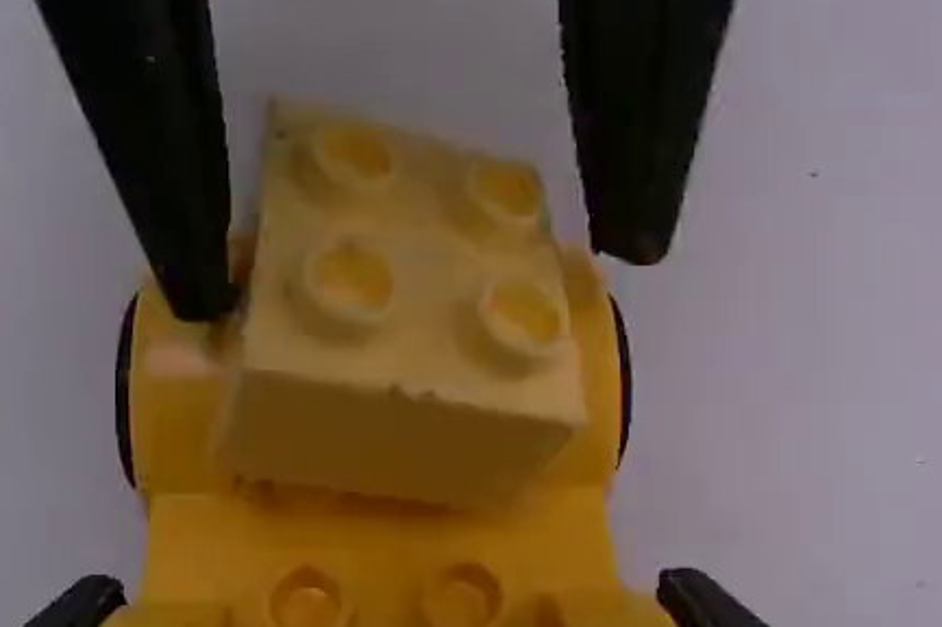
check: width of the yellow block at 410,366 < 0.08 m?
(A) Yes
(B) No
(A)
Let me know the depth of the yellow block at 410,366.
(A) 0.08 m
(B) 0.02 m
(C) 0.01 m
(D) 0.04 m
(A)
